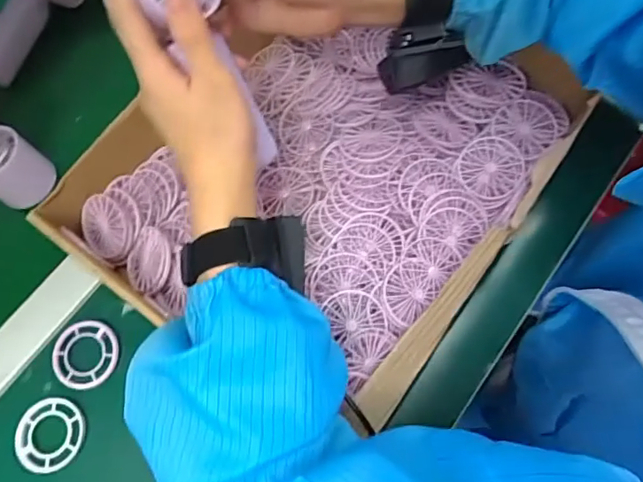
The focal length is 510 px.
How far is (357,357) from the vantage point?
14.02 inches

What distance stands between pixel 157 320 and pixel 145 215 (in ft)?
0.368

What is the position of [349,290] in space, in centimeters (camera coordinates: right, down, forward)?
(2.0, 3.6, 37.2)

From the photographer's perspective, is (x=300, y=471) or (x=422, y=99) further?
(x=422, y=99)

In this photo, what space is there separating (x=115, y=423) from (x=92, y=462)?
31mm

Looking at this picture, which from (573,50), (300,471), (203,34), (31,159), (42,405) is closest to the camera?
(300,471)

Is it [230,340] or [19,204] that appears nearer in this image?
[230,340]

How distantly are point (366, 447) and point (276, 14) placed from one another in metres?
0.279

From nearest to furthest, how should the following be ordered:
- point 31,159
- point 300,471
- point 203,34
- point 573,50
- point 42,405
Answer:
1. point 300,471
2. point 203,34
3. point 573,50
4. point 42,405
5. point 31,159

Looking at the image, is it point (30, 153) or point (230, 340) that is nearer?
point (230, 340)

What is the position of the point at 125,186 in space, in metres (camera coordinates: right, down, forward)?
(-0.167, -0.046, 0.432)

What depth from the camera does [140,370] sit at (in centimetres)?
28.3

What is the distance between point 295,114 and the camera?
0.450 meters

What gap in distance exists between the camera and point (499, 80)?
42.0 centimetres

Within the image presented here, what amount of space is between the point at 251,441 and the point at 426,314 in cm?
15.0

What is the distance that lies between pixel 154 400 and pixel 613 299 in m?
0.239

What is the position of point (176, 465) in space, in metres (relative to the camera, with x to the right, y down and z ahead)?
(-0.074, 0.114, 0.258)

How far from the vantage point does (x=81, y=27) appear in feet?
1.858

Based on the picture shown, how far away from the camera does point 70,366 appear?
1.344 ft

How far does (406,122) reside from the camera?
43.0 cm

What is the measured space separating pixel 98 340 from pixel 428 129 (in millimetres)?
321

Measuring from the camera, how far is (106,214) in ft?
1.324

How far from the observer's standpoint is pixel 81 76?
605mm
